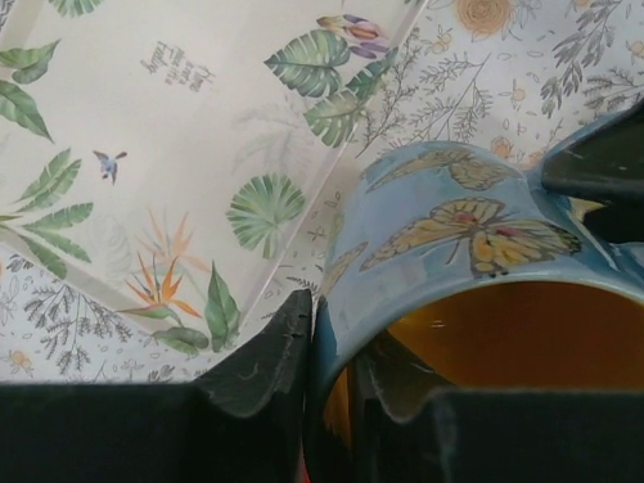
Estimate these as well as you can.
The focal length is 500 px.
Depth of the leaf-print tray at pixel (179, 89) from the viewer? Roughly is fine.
Roughly 0.43m from the viewpoint.
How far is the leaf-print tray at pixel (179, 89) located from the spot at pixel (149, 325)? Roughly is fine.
I get 0.21m.
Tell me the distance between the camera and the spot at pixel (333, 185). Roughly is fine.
About 0.43m from the camera.
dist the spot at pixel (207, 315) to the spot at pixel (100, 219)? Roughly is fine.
About 0.13m, straight-line.
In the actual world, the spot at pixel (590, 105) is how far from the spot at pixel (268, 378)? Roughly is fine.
About 0.41m.
